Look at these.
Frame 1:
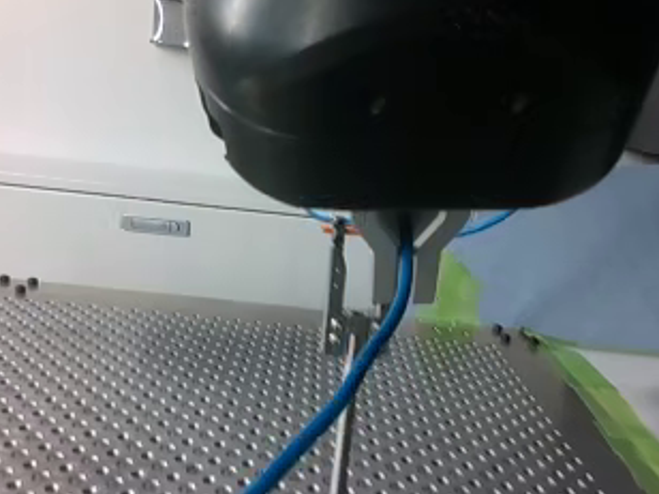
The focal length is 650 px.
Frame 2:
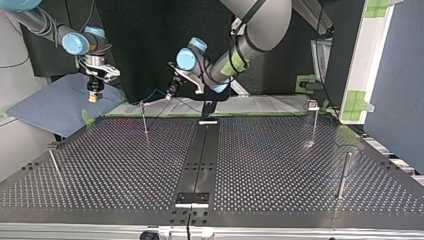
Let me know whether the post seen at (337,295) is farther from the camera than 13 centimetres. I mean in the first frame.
Yes

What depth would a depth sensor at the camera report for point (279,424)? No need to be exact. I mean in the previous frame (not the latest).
I'd say 45 centimetres.

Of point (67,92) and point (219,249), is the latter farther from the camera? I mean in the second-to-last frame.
No

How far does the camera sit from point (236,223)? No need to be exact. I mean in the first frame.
Depth: 113 centimetres.

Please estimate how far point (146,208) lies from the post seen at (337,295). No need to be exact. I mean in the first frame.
90 centimetres or so.

